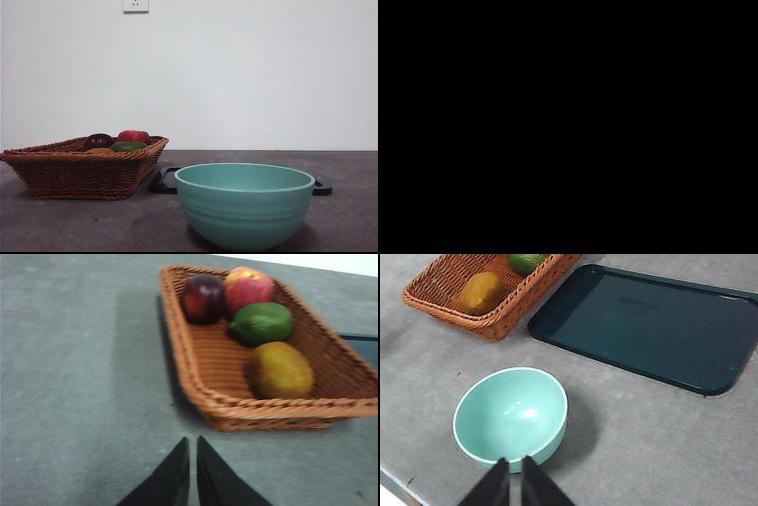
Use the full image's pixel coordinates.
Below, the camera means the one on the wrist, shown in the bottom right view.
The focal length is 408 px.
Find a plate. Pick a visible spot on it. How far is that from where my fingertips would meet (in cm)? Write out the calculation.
Where the fingertips would meet: at (516, 470), depth ~ 12.3 cm
Plate: at (652, 323), depth ~ 51.2 cm
Forward = object depth - fingertip depth = 51.2 - 12.3 = 38.9 cm
Right of the fingertips ~ 17.3 cm
Down from the fingertips ~ -9.0 cm
Total distance = sqrt(forward**2 + right**2 + down**2) = sqrt(38.9**2 + 17.3**2 + (-9.0)**2) = 43.5 cm
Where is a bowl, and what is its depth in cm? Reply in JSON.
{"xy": [510, 414], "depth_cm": 46.2}
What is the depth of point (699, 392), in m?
0.43
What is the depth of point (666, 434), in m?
0.41
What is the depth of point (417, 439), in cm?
49.4
